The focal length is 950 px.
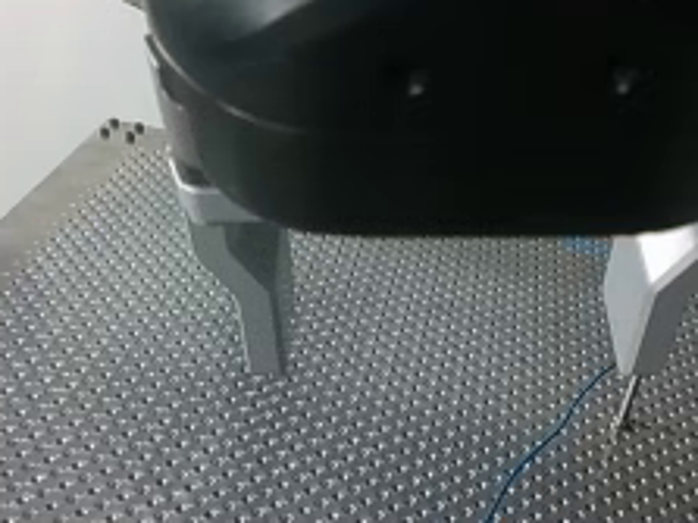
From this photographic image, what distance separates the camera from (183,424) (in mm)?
703

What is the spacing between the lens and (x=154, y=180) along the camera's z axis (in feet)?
3.41

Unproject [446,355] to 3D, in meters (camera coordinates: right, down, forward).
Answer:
(0.084, 0.081, 0.817)

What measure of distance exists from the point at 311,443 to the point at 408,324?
18.8cm

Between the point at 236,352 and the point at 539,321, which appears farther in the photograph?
the point at 539,321

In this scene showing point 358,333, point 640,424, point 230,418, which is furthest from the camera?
point 358,333

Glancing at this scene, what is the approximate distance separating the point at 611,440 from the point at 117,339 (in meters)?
0.41

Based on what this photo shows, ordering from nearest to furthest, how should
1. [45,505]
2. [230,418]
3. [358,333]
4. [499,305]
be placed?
[45,505], [230,418], [358,333], [499,305]

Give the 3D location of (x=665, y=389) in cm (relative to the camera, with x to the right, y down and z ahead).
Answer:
(27.3, 11.1, 80.9)

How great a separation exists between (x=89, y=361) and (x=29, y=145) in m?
1.09

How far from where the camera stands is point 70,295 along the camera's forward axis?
2.732 ft

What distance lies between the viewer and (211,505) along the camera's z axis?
63.7cm

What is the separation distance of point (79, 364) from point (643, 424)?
0.46m

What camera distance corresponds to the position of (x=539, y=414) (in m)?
0.76

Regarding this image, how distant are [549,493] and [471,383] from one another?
0.429 ft

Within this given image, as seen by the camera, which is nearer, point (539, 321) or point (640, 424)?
point (640, 424)

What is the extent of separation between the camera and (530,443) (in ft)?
2.40

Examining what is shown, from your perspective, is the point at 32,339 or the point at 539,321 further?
the point at 539,321

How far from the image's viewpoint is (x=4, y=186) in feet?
5.89

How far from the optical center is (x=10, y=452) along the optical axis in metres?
0.66

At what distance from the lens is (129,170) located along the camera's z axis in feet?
3.45

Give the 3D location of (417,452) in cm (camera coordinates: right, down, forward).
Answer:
(5.2, 14.4, 70.6)

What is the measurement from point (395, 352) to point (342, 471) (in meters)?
0.16
